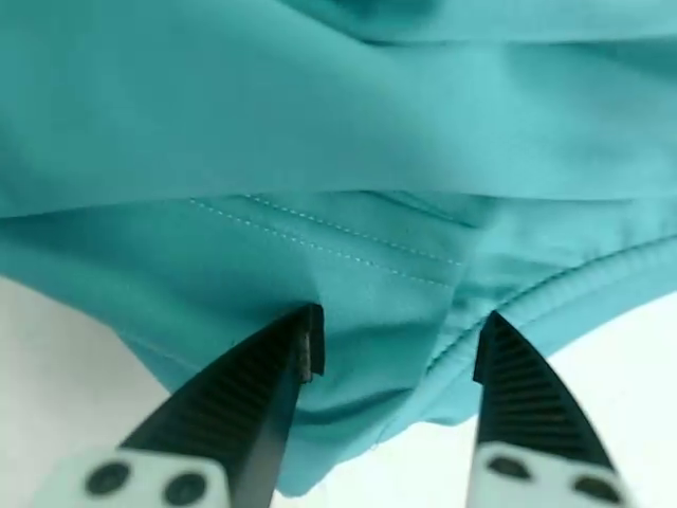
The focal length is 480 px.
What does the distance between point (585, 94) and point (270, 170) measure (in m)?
0.076

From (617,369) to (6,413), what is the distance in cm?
20.0

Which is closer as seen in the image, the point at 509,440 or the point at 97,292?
the point at 509,440

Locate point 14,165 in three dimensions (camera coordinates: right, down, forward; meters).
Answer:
(-0.080, -0.021, 0.114)

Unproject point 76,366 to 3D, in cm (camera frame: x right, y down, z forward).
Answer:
(-8.8, 3.6, 15.4)

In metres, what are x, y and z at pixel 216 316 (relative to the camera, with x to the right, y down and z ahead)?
(-0.038, 0.018, 0.136)

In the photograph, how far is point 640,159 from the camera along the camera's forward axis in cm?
11.6

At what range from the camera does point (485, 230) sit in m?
0.123

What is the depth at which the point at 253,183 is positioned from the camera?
117mm

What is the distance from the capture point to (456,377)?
0.140 meters

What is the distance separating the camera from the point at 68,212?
0.126 m

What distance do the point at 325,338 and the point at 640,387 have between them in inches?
3.95

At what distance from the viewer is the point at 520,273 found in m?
0.131

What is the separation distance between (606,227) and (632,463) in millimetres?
90

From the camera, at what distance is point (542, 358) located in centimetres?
10.7

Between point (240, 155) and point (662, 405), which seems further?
point (662, 405)

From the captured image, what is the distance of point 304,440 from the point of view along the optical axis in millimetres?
144

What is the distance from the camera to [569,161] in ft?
0.377

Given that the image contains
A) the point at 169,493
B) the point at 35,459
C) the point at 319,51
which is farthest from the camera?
the point at 35,459

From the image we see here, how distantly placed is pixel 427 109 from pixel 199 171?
5.6cm

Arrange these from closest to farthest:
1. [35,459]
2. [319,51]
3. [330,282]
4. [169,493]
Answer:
[169,493], [319,51], [330,282], [35,459]

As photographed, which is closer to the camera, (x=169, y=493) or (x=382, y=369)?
(x=169, y=493)

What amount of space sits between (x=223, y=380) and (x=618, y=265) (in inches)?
4.15
